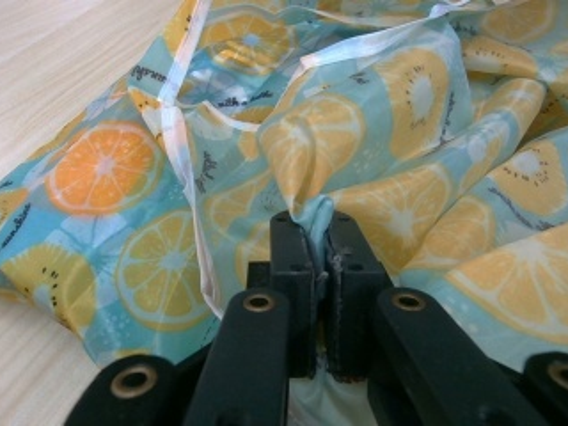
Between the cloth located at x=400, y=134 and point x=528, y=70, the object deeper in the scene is point x=528, y=70.
